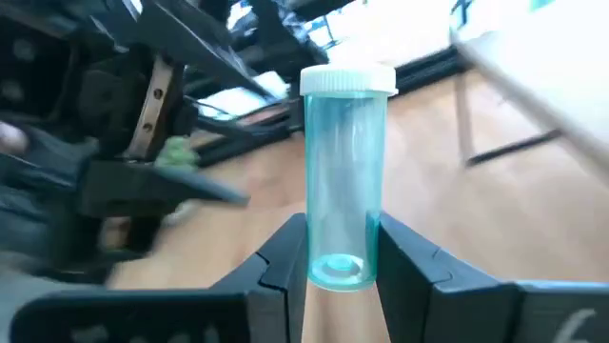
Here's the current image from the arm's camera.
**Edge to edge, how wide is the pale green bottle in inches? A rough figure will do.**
1 in

